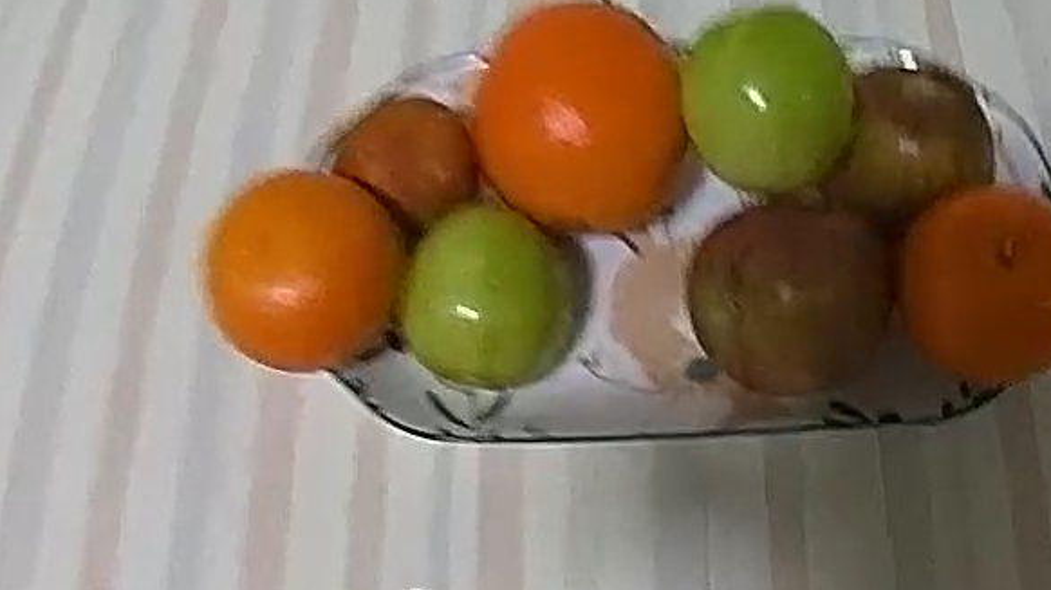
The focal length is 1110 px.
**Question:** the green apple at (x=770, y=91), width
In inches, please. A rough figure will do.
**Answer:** roughly 2 in

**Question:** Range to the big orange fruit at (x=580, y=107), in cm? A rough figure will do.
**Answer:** roughly 35 cm

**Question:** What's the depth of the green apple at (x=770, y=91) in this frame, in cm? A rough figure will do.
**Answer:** roughly 33 cm

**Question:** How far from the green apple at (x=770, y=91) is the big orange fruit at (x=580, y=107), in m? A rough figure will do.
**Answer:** roughly 0.06 m

